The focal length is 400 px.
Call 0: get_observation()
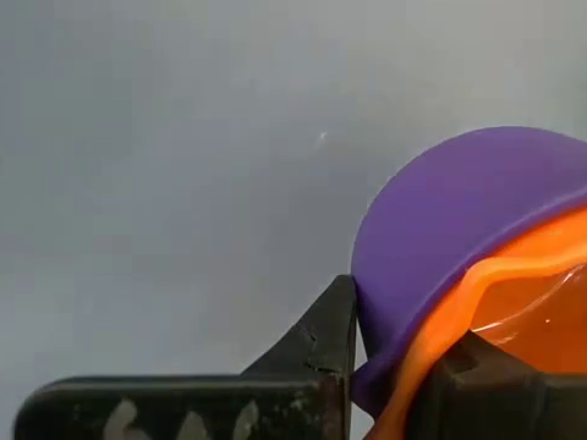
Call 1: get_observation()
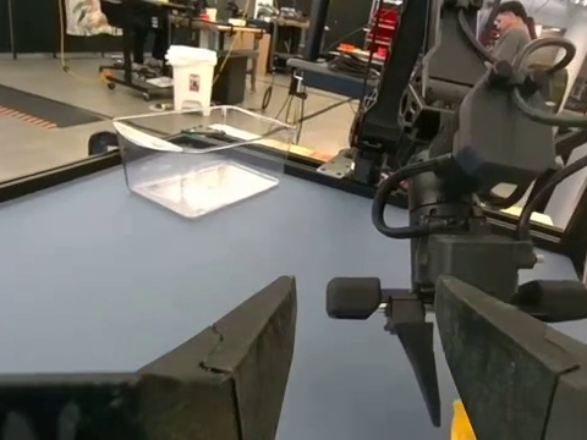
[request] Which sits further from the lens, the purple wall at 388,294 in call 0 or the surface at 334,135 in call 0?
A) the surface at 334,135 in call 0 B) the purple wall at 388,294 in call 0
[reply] A
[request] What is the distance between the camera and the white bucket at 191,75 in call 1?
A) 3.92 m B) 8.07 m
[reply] A
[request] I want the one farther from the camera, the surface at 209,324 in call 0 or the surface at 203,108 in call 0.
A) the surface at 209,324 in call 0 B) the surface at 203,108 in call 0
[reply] A
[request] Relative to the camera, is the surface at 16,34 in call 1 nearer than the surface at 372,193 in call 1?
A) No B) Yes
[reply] A
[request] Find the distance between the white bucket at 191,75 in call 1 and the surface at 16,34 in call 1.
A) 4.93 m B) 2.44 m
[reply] B
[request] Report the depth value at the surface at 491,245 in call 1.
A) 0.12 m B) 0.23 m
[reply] B
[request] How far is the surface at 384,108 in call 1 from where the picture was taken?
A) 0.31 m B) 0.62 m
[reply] B
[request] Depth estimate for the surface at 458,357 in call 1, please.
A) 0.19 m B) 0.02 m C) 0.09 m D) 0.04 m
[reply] C
